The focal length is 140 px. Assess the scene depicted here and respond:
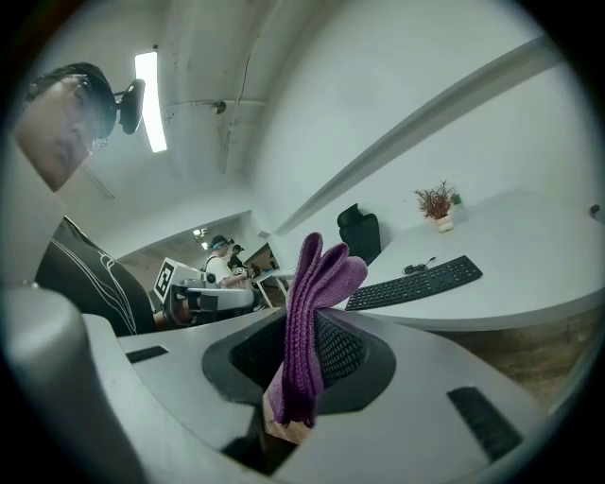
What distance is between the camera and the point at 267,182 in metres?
2.311

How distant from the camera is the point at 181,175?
2166 mm

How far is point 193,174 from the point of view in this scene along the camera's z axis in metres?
2.359

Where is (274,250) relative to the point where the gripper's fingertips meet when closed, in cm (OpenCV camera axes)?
(-57.3, 19.2, 290.4)

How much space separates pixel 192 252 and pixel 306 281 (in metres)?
5.093

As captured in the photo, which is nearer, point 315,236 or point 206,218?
point 315,236

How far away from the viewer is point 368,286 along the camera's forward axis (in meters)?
0.527

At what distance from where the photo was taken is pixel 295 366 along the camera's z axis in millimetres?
83

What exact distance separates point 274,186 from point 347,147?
136.4 cm

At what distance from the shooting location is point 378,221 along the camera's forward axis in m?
1.264

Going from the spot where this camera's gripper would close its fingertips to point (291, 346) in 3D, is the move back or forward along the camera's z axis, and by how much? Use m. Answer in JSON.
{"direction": "back", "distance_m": 0.019}

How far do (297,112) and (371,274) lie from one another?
1750 millimetres

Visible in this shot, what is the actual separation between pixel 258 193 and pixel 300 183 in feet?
4.266

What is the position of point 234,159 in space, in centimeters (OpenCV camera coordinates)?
(-131.2, -157.3, 245.6)

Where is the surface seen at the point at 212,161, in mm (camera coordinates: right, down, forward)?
(-1776, -1553, 2371)

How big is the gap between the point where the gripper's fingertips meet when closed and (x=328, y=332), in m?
0.035

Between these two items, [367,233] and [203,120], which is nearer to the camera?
[367,233]

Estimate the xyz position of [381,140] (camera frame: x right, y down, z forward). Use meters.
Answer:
(0.607, -0.757, 0.887)

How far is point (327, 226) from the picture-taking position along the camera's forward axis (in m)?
1.824

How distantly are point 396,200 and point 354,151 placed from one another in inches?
21.45

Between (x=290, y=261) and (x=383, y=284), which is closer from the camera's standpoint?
(x=383, y=284)

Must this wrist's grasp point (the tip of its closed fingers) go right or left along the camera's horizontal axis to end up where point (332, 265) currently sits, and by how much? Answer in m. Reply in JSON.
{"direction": "right", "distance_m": 0.030}

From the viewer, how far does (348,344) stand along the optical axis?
66mm

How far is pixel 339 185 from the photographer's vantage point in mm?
1457

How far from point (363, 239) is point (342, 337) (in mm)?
1372

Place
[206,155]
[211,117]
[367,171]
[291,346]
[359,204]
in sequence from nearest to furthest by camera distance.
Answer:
[291,346] → [367,171] → [359,204] → [211,117] → [206,155]

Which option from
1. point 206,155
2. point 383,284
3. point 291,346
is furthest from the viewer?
point 206,155
